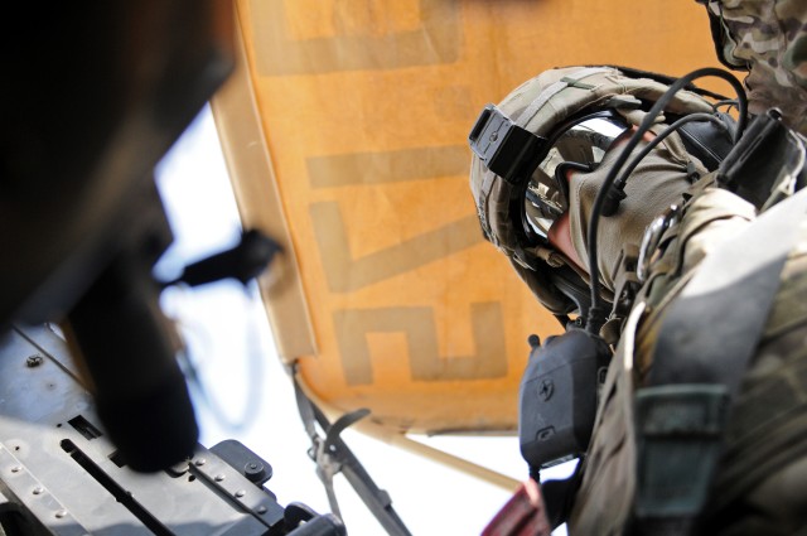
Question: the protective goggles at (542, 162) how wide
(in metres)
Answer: 0.148

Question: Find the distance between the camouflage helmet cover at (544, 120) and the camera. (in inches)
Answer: 68.8

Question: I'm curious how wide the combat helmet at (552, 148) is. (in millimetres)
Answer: 237

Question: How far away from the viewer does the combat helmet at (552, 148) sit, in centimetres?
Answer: 177.0

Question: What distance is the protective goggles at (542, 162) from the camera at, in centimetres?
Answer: 177.2

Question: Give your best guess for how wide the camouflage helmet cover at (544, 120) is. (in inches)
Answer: 9.2

